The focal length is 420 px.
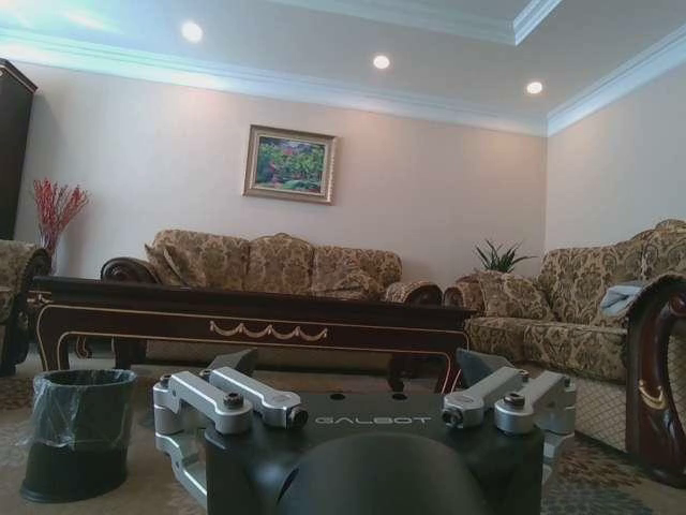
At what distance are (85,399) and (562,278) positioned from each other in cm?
262.9

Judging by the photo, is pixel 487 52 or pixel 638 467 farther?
pixel 487 52

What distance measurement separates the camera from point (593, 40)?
119.67 inches

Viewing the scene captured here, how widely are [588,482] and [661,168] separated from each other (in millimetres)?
2652

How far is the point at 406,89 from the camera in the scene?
3.952 meters

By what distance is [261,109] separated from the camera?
149.51 inches

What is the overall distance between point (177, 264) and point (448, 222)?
97.15 inches

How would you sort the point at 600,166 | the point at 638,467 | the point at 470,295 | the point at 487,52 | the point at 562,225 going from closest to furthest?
the point at 638,467, the point at 470,295, the point at 487,52, the point at 600,166, the point at 562,225

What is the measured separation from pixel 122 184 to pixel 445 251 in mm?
2926

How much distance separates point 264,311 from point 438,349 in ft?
2.398

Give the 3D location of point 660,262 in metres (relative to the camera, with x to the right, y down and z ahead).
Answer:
(1.571, 0.009, 2.021)

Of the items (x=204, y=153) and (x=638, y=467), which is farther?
(x=204, y=153)

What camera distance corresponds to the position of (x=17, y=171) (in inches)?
131.28

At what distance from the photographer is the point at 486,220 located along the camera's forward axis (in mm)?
4062

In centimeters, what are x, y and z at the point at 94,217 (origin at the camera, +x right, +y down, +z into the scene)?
(-203.0, -36.1, 348.0)

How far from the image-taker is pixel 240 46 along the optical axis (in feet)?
11.339

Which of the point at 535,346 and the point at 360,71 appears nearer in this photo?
the point at 535,346

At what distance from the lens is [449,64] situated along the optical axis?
11.462ft

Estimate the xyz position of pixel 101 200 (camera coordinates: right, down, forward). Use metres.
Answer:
(-1.989, -0.508, 3.502)

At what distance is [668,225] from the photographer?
2135 millimetres

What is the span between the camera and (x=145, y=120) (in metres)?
3.616

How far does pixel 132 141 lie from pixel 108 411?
317.4cm

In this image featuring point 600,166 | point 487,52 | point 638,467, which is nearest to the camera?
point 638,467
